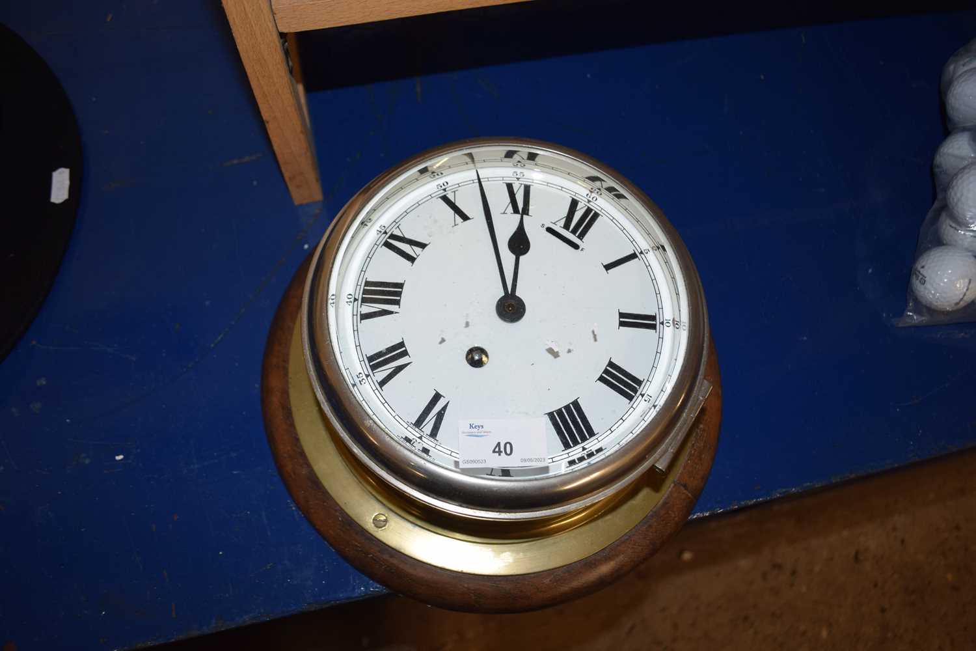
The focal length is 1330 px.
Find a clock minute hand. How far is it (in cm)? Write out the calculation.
Pixel: (492, 234)
Opposite edges: (476, 170), (507, 295)
Span in the image = √((507 − 476)² + (295 − 170)²) = 129 px
Real span ≈ 6.8 cm
Distance from the camera = focal length × real span ÷ span in the image = 1330 × 6.8 ÷ 129 = 70.1 cm
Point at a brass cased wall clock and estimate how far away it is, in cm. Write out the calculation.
Pixel: (493, 375)
Opposite edges: (450, 606), (540, 142)
Span in the image = √((540 − 450)² + (606 − 142)²) = 473 px
Real span ≈ 24.7 cm
Distance from the camera = focal length × real span ÷ span in the image = 1330 × 24.7 ÷ 473 = 69.5 cm
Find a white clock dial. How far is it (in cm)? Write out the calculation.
Pixel: (507, 308)
Opposite edges: (329, 282), (701, 326)
Span in the image = √((701 − 329)² + (326 − 282)²) = 375 px
Real span ≈ 19.4 cm
Distance from the camera = focal length × real span ÷ span in the image = 1330 × 19.4 ÷ 375 = 68.8 cm
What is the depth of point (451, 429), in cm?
66.4
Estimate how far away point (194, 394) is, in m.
0.78
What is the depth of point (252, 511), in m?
0.76
